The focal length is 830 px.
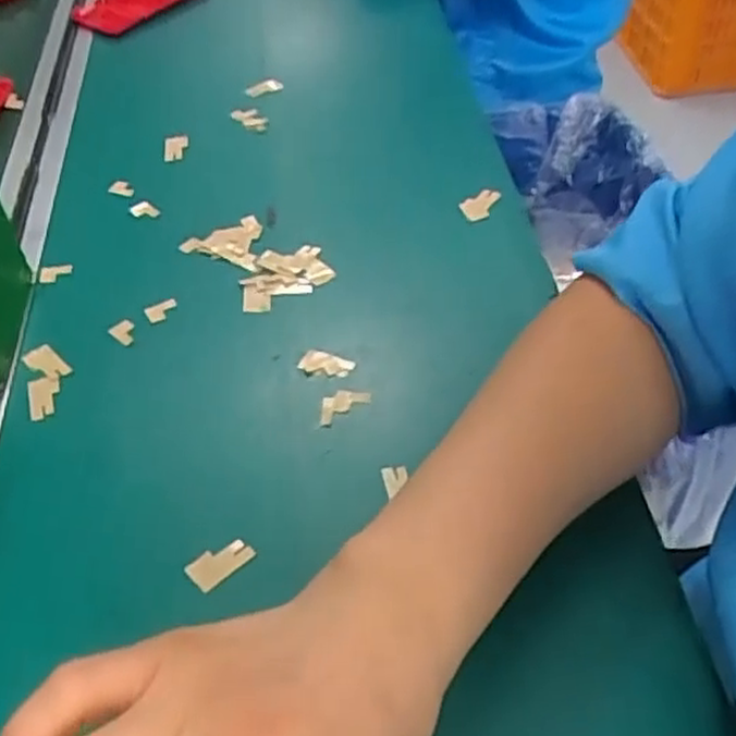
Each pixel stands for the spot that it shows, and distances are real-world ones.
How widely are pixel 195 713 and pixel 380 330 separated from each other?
0.80 m

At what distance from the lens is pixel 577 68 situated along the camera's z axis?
102.1 centimetres

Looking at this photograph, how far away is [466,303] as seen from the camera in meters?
1.02

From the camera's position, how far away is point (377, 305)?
0.98 m

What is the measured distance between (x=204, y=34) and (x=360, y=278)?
329 millimetres

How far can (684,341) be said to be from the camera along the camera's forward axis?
0.34 metres

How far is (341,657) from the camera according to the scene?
0.23 meters

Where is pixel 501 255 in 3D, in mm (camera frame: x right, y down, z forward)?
(160, -136, 1010)

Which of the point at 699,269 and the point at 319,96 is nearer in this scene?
the point at 699,269

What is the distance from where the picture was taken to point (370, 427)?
41.34 inches

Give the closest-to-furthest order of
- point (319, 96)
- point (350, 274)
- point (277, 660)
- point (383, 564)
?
point (277, 660)
point (383, 564)
point (319, 96)
point (350, 274)

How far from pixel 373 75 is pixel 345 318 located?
0.896 ft

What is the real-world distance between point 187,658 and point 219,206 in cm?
70.7

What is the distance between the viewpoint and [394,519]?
283mm

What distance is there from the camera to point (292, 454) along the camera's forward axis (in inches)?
40.53

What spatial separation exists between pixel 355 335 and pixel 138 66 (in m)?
0.39

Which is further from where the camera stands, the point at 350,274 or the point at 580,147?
the point at 350,274

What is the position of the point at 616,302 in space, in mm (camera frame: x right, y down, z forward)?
(103, -27, 349)

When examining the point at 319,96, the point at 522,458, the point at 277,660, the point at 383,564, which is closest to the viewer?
the point at 277,660

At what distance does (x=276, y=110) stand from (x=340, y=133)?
8.8 cm

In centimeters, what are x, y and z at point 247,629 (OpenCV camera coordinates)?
(-3.4, 7.4, 23.4)

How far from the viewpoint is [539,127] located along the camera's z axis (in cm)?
86.3

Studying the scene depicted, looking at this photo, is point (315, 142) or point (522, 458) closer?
point (522, 458)
